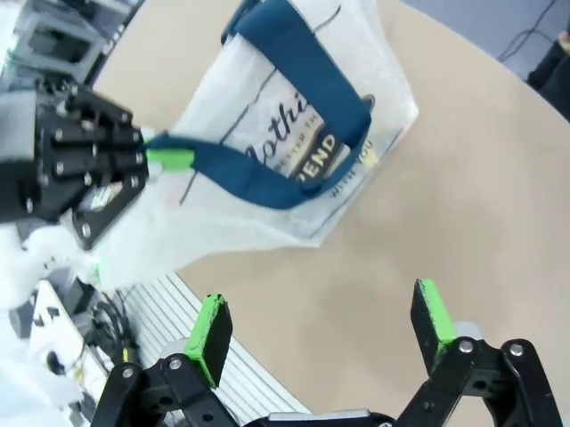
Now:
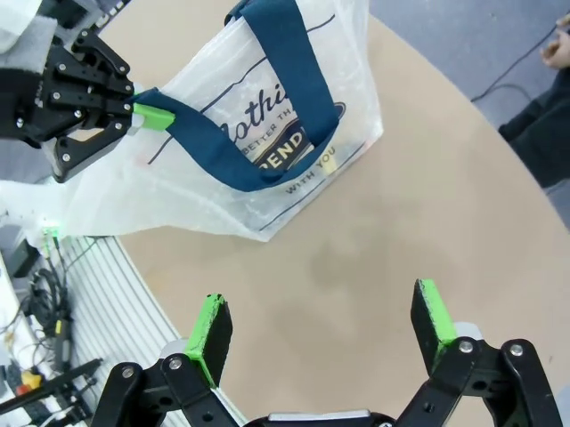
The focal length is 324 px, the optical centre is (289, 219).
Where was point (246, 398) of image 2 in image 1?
[320, 404]
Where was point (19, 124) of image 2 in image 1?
[29, 207]
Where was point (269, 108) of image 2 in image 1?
[293, 120]
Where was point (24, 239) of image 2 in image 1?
[76, 278]
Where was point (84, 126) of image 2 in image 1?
[99, 186]
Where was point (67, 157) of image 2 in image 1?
[87, 229]
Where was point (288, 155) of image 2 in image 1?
[323, 161]
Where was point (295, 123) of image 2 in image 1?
[324, 127]
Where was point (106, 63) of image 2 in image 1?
[106, 115]
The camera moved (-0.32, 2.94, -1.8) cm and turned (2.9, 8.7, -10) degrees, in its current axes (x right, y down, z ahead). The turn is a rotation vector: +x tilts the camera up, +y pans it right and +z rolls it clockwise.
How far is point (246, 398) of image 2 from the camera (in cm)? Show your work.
Match in image 1: (320, 404)
Lens distortion: too large to triangulate
Estimated depth ≈ 45.2 cm
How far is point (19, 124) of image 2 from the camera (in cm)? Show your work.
Match in image 1: (29, 207)
Lens distortion: too large to triangulate
Estimated depth ≈ 14.0 cm
